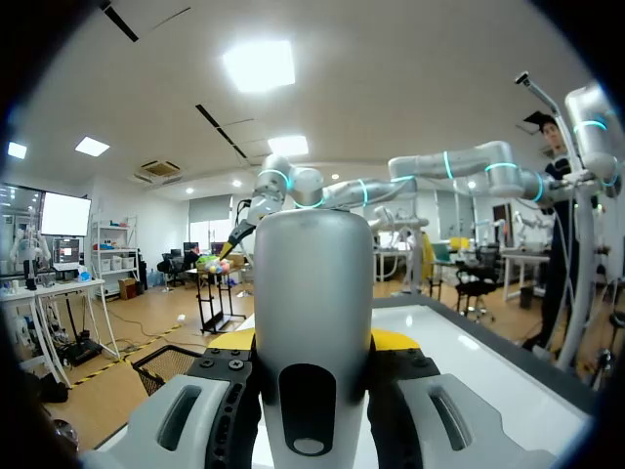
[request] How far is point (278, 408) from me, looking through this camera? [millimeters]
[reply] 68 mm
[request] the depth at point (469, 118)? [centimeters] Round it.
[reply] 195 cm
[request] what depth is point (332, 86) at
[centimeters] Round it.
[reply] 176 cm
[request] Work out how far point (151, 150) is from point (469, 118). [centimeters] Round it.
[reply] 490 cm
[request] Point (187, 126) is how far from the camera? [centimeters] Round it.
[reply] 206 cm
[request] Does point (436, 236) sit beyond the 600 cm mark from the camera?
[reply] no
